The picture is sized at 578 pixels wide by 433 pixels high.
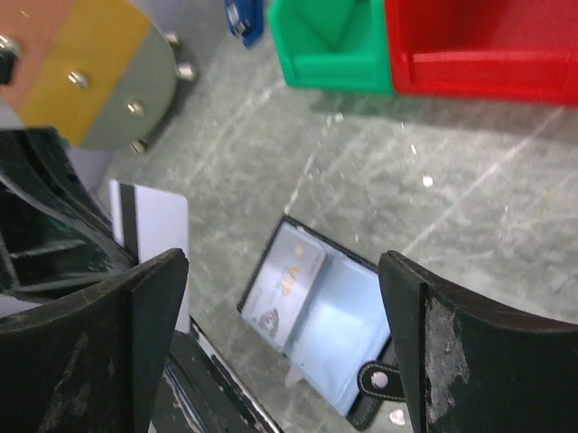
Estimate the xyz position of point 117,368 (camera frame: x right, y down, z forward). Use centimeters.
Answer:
(-4.7, 4.1, 9.3)

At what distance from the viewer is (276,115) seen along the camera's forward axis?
1.276 ft

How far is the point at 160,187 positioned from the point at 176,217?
1.214ft

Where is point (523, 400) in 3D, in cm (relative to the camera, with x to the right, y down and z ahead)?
(3.9, 3.2, 6.1)

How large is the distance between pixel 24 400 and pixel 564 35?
0.994ft

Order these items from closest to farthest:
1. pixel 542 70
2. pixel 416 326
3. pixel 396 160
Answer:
pixel 416 326
pixel 542 70
pixel 396 160

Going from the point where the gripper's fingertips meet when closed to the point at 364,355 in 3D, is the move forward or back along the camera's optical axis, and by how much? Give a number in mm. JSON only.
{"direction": "forward", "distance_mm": 91}

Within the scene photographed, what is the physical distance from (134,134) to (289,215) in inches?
13.64

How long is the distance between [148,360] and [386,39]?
0.772ft

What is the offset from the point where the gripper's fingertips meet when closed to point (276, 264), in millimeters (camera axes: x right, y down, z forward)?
(-14, 28, 164)

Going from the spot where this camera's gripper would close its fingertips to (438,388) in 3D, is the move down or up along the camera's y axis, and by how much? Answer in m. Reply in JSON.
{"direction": "down", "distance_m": 0.027}

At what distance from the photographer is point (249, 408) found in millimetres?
306

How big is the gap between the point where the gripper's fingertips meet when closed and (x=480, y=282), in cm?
13.6

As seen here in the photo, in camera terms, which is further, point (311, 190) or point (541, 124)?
point (311, 190)

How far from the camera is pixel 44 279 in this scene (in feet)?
0.720

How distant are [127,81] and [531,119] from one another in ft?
1.572

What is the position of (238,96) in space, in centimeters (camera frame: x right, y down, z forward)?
(-7.2, -15.0, 45.0)

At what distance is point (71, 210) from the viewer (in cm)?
21.4

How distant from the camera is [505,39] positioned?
24.3 centimetres

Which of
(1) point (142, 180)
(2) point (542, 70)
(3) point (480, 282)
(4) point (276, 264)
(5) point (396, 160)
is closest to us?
(2) point (542, 70)

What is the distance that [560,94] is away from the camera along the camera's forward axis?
7.36 inches

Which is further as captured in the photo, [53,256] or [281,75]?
[281,75]

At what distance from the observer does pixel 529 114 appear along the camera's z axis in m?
0.222

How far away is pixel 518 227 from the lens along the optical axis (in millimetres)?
210

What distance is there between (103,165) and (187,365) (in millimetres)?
502

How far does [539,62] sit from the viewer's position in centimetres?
18.5
